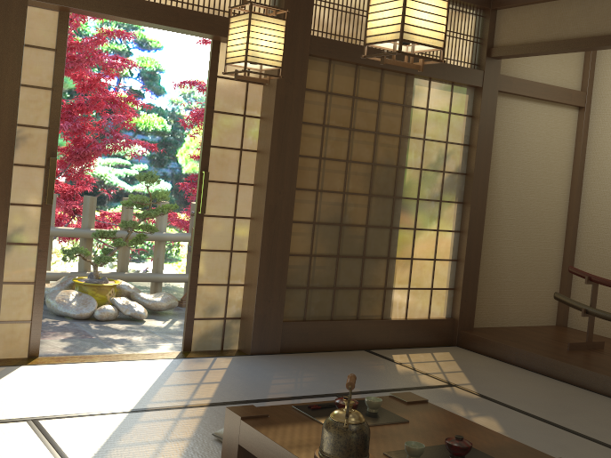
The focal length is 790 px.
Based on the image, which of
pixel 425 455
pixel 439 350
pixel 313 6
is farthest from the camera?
pixel 439 350

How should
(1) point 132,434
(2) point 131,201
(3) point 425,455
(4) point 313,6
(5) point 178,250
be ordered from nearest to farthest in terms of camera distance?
1. (3) point 425,455
2. (1) point 132,434
3. (4) point 313,6
4. (2) point 131,201
5. (5) point 178,250

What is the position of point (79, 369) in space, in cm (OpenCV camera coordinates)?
(-140, 87, 487)

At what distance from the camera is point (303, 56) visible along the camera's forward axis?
572 centimetres

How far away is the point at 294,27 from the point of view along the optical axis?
18.5ft

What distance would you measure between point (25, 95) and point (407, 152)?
3074mm

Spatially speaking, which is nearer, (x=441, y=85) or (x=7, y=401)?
(x=7, y=401)

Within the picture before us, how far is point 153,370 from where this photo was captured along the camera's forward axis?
503cm

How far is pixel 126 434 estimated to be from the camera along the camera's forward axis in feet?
12.6

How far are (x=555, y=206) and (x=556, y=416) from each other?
2991 millimetres

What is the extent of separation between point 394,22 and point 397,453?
159 cm

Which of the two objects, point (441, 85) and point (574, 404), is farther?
point (441, 85)

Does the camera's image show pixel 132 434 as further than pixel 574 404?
No

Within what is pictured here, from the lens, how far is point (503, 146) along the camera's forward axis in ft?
23.2

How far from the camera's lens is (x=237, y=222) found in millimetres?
5802

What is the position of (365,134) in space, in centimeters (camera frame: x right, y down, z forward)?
(47, -75, 622)

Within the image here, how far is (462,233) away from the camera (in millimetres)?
6885

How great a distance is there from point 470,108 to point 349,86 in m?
1.29

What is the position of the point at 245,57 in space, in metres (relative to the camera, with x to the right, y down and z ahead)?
(-0.29, -0.84, 3.83)

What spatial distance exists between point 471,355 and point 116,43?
7.37 meters

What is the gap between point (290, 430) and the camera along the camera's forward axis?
3103 millimetres

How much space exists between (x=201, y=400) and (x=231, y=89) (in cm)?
229

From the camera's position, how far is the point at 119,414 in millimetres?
4107
